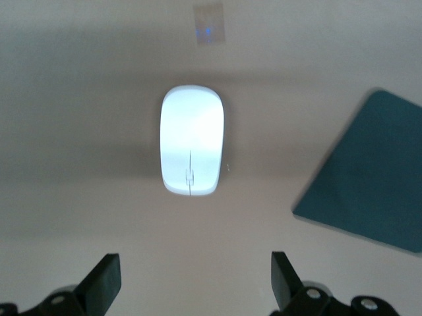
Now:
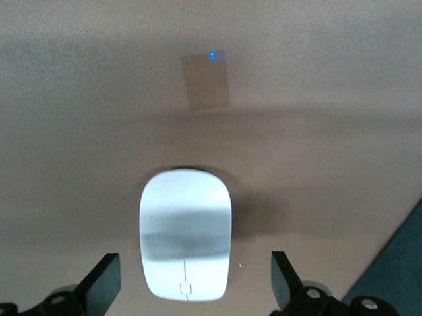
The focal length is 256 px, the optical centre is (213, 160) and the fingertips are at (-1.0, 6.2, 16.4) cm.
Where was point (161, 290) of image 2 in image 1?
[172, 176]
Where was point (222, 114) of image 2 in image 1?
[219, 50]
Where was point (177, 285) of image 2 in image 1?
[184, 170]
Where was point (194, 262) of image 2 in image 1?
[197, 151]
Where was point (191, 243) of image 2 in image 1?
[196, 140]
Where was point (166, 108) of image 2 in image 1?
[181, 42]
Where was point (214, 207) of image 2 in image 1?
[212, 114]
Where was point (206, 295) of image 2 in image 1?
[203, 184]
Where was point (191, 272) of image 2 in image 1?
[194, 160]
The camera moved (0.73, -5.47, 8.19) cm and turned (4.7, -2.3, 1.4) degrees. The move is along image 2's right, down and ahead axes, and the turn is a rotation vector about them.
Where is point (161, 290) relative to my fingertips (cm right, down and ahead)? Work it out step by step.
Same point in image 1: (172, 176)
Lens distortion: small
Corrected for the turn = (172, 176) rotated by (-4.7, 2.3, -1.4) degrees = (183, 198)
Shift in y = 198 - 290 = -92 px
Pixels from centre = 198 - 160 = 38 px
Depth = (focal length × move down - pixels from centre × move ahead) / shift = (256 × (-5.47) - 38 × 8.19) / (-92) = (-1400.32 - 311.22) / (-92) = -1711.54 / (-92) = 18.6 cm
Right of the camera = (x - centre x) × depth / focal length = (161 - 213) × 18.6 / 256 = -3.8 cm
Down from the camera = (y - centre y) × depth / focal length = (290 - 160) × 18.6 / 256 = 9.4 cm
Offset = (right, down, depth) - fingertips = (-3.8, 9.4, 18.6) - (-1.0, 6.2, 16.4) = (-2.8, 3.2, 2.2) cm
Between the fingers? no
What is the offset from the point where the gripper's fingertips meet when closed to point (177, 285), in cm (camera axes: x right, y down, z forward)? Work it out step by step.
Same point in image 1: (184, 170)
Lens distortion: small
Corrected for the turn = (184, 170) rotated by (-4.7, 2.3, -1.4) degrees = (195, 192)
Shift in y = 192 - 285 = -93 px
Pixels from centre = 192 - 160 = 32 px
Depth = (focal length × move down - pixels from centre × move ahead) / shift = (256 × (-5.47) - 32 × 8.19) / (-93) = (-1400.32 - 262.08) / (-93) = -1662.4 / (-93) = 17.9 cm
Right of the camera = (x - centre x) × depth / focal length = (177 - 213) × 17.9 / 256 = -2.5 cm
Down from the camera = (y - centre y) × depth / focal length = (285 - 160) × 17.9 / 256 = 8.7 cm
Offset = (right, down, depth) - fingertips = (-2.5, 8.7, 17.9) - (-1.0, 6.2, 16.4) = (-1.5, 2.5, 1.5) cm
Between the fingers? no
